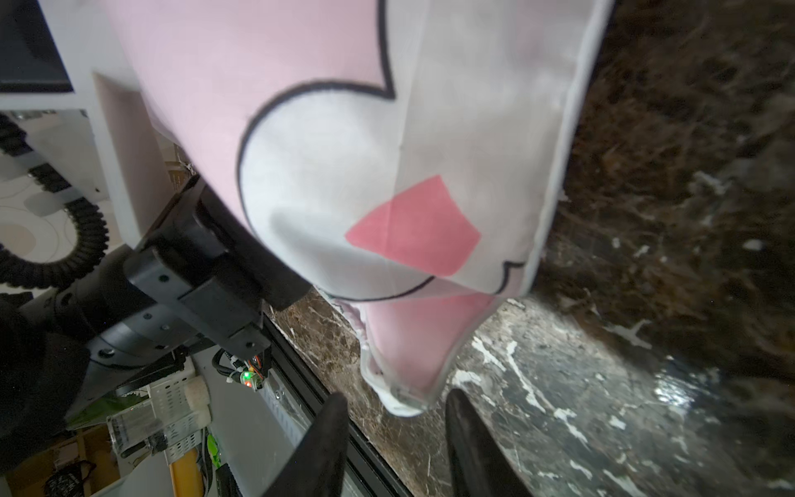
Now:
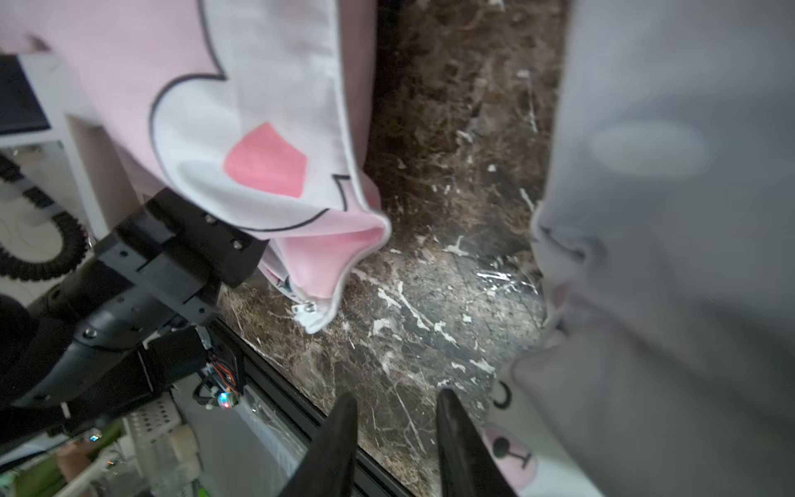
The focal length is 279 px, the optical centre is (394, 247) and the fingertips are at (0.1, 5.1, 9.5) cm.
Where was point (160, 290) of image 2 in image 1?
[202, 320]
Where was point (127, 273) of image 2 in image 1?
[163, 297]
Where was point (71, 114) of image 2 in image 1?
[101, 74]
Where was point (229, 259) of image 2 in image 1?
[281, 279]
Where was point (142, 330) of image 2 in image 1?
[168, 347]
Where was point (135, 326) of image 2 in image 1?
[161, 344]
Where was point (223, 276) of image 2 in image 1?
[272, 299]
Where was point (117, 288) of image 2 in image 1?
[145, 302]
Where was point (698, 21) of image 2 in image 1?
out of view
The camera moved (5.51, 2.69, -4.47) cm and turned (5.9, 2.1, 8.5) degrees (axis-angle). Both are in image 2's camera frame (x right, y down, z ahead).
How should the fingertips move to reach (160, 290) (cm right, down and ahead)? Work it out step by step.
Match in image 1: (202, 320)
Lens distortion: small
With the camera's turn undone = (202, 320) rotated by (-5.9, -2.1, -8.5) degrees = (195, 385)
Shift in y = 385 - 290 = 95 px
Pixels from centre = 385 - 247 = 138 px
Depth = (focal length × move down - pixels from centre × move ahead) / shift = (279 × 2.69 - 138 × (-4.47)) / 95 = (750.51 - (-616.86)) / 95 = 1367.37 / 95 = 14.4 cm
Right of the camera ≈ -12.2 cm
Down from the camera ≈ 2.1 cm
From the fingertips = (right, down, depth) - fingertips = (-12.2, 2.1, 14.4) - (0.1, 5.1, 9.5) = (-12.3, -3.0, 4.9) cm
Between the fingers? no
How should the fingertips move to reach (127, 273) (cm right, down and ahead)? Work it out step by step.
Match in image 1: (163, 297)
Lens distortion: small
With the camera's turn undone = (163, 297) rotated by (-5.9, -2.1, -8.5) degrees = (150, 366)
Shift in y = 366 - 273 = 93 px
Pixels from centre = 366 - 247 = 119 px
Depth = (focal length × move down - pixels from centre × move ahead) / shift = (279 × 2.69 - 119 × (-4.47)) / 93 = (750.51 - (-531.93)) / 93 = 1282.44 / 93 = 13.8 cm
Right of the camera = (x - centre x) × depth / focal length = (127 - 394) × 13.8 / 279 = -13.2 cm
Down from the camera = (y - centre y) × depth / focal length = (273 - 247) × 13.8 / 279 = 1.3 cm
From the fingertips = (right, down, depth) - fingertips = (-13.2, 1.3, 13.8) - (0.1, 5.1, 9.5) = (-13.3, -3.8, 4.3) cm
Between the fingers? no
